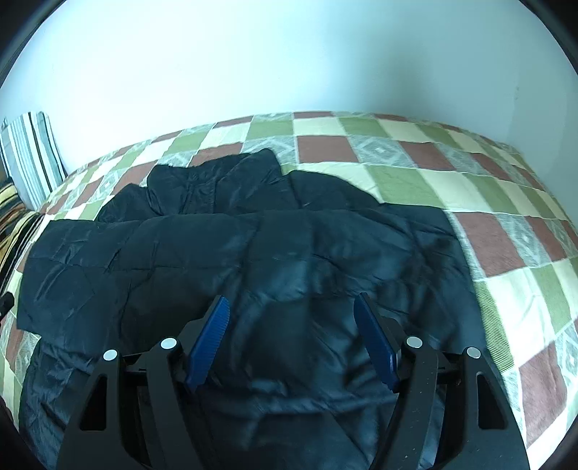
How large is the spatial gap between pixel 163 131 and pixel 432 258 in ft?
2.451

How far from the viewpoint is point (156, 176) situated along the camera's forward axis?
0.272 meters

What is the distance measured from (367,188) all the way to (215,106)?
0.500 metres

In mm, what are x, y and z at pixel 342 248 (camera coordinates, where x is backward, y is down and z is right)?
(-181, 5, 41)

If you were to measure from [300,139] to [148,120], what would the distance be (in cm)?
53.1

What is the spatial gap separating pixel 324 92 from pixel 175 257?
21.42 inches

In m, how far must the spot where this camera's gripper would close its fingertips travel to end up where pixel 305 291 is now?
0.041

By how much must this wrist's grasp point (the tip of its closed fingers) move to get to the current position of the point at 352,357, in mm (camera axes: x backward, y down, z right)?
(-3, 41, 40)

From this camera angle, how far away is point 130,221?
8.81 inches

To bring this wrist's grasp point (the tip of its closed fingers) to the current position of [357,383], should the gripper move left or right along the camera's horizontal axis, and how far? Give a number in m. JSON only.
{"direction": "right", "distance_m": 0.041}

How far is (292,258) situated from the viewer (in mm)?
183

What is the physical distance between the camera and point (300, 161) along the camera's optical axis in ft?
1.089

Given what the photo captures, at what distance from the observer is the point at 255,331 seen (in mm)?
151

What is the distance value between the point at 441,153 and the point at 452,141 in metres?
0.117

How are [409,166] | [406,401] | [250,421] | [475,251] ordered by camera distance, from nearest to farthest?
[406,401], [250,421], [475,251], [409,166]

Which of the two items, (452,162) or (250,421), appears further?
(452,162)

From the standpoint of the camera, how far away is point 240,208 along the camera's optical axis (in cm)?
23.8

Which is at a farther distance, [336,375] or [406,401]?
[336,375]

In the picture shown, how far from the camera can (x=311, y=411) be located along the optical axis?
10.9cm

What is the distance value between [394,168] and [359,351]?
288mm

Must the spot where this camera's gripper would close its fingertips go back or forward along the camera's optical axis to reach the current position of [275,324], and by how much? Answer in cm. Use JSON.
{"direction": "forward", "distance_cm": 2.5}

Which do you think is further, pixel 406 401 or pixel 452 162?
pixel 452 162

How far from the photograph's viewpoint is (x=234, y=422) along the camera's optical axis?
4.13 inches

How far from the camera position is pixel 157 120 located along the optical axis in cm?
52.3

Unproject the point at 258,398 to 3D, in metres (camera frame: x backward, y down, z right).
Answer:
(-0.117, 0.101, -0.022)

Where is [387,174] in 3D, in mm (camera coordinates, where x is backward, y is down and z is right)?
(-302, -102, 143)

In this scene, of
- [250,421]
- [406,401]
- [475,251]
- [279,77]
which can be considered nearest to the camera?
[406,401]
